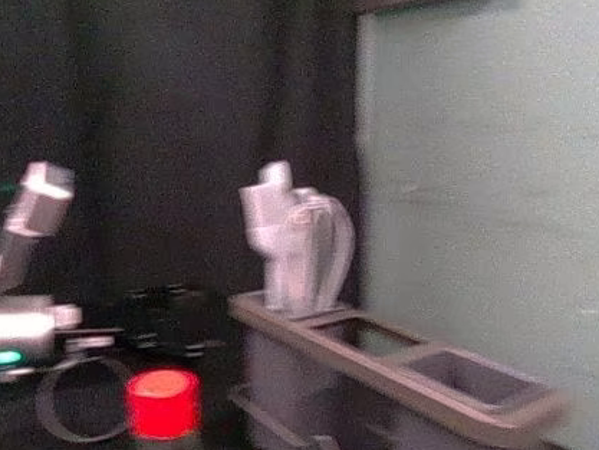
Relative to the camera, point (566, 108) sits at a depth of 31.3 in.
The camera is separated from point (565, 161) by 31.6 in.
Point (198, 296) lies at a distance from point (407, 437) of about 11.8 in.
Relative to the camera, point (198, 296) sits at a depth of 22.0 in.
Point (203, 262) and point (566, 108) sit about 24.4 in from each other.
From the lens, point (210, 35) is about 37.0 in away.
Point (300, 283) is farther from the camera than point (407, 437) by 3.8 in.
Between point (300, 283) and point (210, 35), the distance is 25.8 in.
